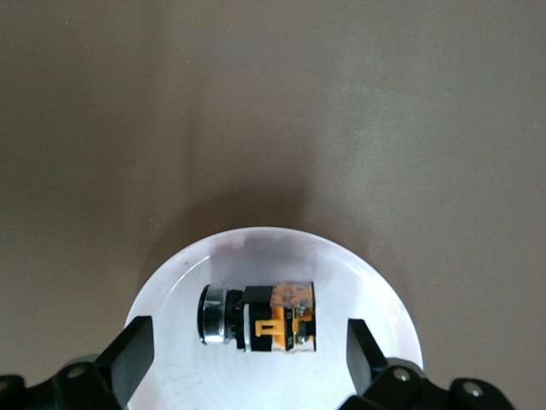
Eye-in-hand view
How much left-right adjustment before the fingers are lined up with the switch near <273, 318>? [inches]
Right: 0.4in.
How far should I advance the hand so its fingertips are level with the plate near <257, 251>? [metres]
0.040m.
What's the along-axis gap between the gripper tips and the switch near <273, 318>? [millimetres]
18mm.
